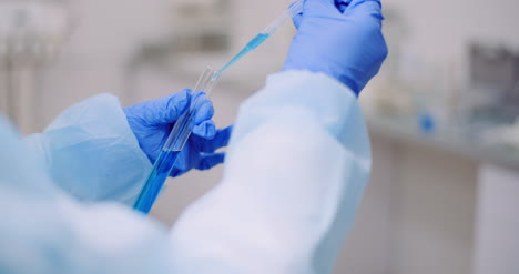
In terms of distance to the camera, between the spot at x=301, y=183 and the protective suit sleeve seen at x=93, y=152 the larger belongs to the protective suit sleeve seen at x=93, y=152.
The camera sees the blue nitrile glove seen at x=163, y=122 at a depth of 35.6 inches.
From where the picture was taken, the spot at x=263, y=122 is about 27.5 inches away.
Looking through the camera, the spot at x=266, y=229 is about 25.1 inches away.
